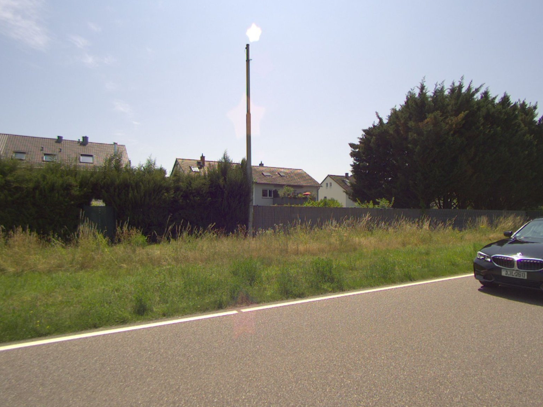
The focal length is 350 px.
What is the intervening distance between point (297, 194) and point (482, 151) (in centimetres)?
2866

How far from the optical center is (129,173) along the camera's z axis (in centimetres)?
1573

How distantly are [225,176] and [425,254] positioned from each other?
10384 mm

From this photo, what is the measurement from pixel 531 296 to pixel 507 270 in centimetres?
101

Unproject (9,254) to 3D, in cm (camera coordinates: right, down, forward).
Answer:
(-597, 112, 761)

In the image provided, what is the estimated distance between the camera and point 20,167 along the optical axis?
13.9 m

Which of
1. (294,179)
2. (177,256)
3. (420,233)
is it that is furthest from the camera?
(294,179)

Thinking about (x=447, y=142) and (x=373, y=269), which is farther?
(x=447, y=142)

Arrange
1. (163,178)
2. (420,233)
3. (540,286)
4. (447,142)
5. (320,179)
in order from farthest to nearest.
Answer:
(320,179) → (447,142) → (163,178) → (420,233) → (540,286)

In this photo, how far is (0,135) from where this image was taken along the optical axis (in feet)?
126

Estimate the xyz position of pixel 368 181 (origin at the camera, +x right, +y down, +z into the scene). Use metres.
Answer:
(8.27, -1.77, 29.81)

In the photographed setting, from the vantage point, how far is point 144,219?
15710mm

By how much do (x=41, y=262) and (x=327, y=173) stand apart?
60236 mm

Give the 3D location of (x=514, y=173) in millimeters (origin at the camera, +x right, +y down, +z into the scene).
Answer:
(18398, -2170, 26988)

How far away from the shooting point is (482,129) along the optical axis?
24.9 meters

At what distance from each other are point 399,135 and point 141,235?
21969 mm

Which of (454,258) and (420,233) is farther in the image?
(420,233)

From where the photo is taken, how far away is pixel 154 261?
861cm

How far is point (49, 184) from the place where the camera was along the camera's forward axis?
1375cm

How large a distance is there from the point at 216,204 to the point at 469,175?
18601 mm

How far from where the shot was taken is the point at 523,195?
3470 centimetres

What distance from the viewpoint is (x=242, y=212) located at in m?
18.2

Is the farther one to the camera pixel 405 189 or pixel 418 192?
pixel 405 189
